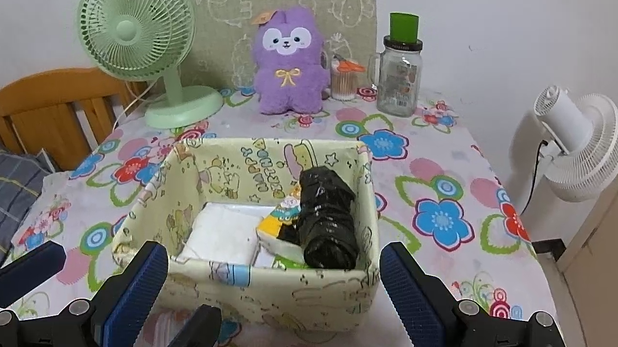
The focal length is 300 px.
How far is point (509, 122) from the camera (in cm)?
61.0
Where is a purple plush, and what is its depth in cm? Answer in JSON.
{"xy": [290, 79], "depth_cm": 51.8}
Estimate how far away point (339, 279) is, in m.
0.169
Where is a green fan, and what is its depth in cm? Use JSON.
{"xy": [136, 11], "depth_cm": 38.2}
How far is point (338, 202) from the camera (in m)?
0.243
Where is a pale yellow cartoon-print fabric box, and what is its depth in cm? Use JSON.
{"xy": [203, 170], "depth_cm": 32.8}
